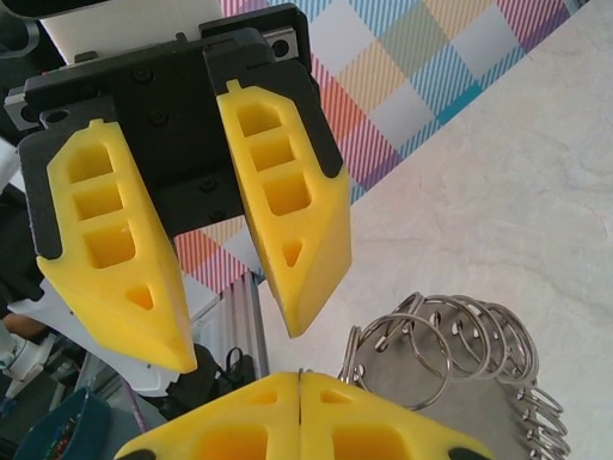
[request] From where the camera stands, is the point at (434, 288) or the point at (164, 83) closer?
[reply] the point at (164, 83)
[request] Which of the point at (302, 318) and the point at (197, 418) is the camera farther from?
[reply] the point at (302, 318)
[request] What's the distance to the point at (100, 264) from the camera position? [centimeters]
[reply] 11.3 cm
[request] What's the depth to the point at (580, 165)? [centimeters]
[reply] 51.9 cm
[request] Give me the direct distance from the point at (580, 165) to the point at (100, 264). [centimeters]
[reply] 54.2 cm
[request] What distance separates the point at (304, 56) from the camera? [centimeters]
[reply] 16.1 cm
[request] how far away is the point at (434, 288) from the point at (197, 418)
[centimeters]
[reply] 50.7 cm
